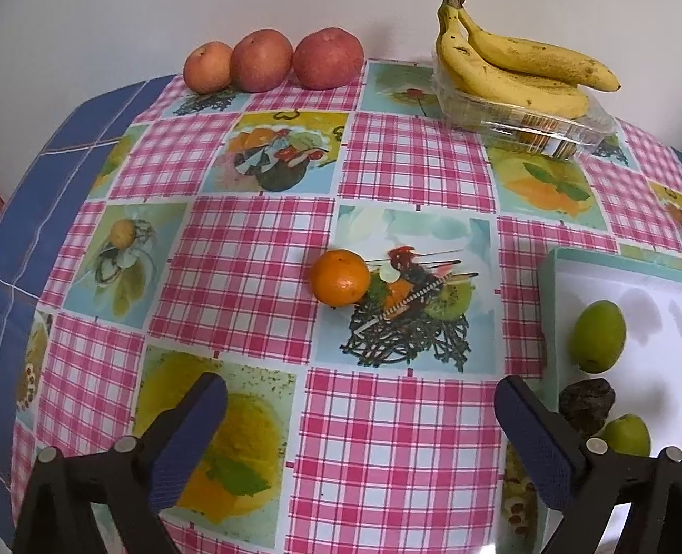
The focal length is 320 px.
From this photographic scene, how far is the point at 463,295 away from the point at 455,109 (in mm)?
163

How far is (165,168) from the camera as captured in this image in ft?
0.896

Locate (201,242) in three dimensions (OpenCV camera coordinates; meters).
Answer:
(-0.108, -0.027, 0.235)

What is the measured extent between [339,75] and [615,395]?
1.261 ft

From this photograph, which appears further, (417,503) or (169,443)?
(417,503)

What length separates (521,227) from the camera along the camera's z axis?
0.715ft

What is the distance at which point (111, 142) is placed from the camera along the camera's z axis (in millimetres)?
321

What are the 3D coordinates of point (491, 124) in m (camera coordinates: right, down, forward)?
(0.132, -0.136, 0.242)

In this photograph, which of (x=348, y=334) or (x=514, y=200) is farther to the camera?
(x=514, y=200)

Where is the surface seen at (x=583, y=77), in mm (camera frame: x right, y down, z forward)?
(236, -201, 205)

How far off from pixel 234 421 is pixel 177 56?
1.640 feet

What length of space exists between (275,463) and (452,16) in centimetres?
36.7

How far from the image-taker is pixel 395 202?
0.770 feet

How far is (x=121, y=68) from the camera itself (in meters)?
0.370

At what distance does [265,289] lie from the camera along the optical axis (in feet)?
0.703

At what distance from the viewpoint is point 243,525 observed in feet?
0.477

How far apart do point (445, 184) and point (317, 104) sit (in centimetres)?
16.7

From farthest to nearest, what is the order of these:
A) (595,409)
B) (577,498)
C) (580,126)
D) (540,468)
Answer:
(580,126)
(595,409)
(540,468)
(577,498)

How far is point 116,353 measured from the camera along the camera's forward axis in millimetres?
197

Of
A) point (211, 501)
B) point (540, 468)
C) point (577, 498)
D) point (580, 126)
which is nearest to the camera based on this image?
point (577, 498)

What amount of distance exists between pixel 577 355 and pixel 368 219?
0.565 ft

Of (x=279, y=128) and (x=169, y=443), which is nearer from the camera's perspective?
(x=169, y=443)

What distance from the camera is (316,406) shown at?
0.587 feet
